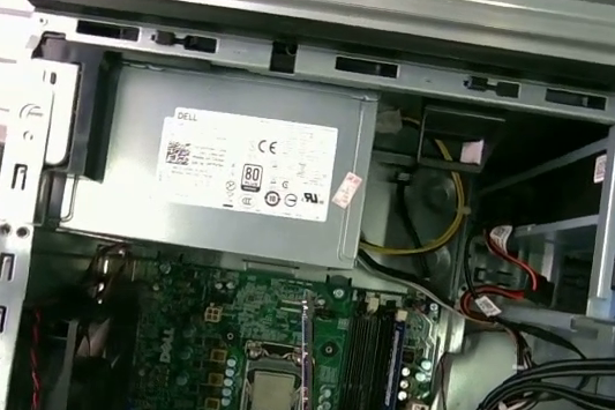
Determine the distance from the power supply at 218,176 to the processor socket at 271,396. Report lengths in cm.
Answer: about 19.2 cm
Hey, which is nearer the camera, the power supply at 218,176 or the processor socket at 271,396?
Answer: the power supply
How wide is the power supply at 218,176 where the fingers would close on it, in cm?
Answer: about 7.8 cm
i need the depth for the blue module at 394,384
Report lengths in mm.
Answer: about 327 mm
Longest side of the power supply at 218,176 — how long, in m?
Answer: about 0.114 m
